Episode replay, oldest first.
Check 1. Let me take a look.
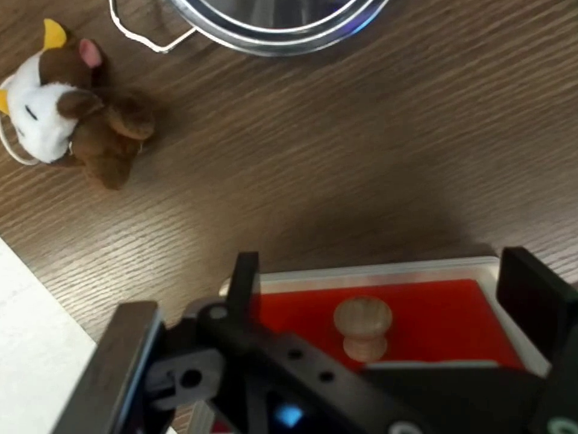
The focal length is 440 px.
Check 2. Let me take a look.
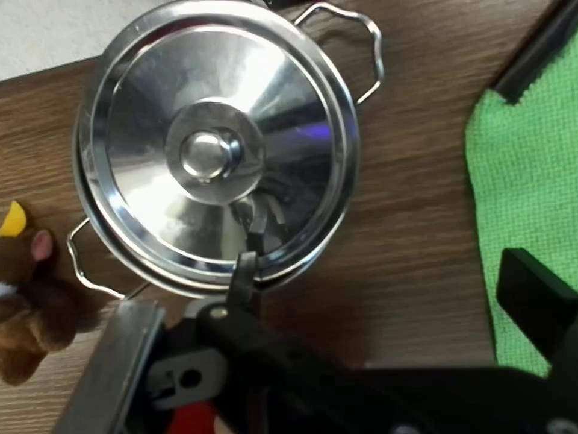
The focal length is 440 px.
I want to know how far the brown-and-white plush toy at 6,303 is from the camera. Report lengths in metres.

0.182 m

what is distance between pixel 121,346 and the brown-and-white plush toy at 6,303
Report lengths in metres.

0.111 m

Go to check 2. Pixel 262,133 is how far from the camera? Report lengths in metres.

0.160 m

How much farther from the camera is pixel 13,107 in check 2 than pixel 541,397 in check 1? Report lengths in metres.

0.126 m

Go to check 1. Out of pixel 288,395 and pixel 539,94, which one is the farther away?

pixel 539,94

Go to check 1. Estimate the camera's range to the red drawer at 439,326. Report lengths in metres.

0.181 m

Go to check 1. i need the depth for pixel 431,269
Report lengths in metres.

0.220 m

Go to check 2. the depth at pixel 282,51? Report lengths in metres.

0.151 m

